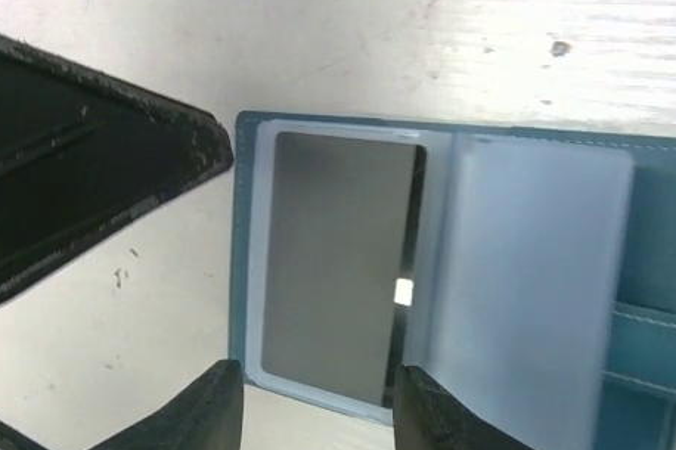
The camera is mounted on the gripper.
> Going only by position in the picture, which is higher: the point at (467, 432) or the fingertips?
The fingertips
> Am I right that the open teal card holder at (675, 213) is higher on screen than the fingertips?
Yes
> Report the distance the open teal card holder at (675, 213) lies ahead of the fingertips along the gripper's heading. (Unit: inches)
1.5in
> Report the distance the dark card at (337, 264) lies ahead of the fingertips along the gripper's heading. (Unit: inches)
2.5in
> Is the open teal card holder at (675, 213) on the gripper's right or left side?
Right
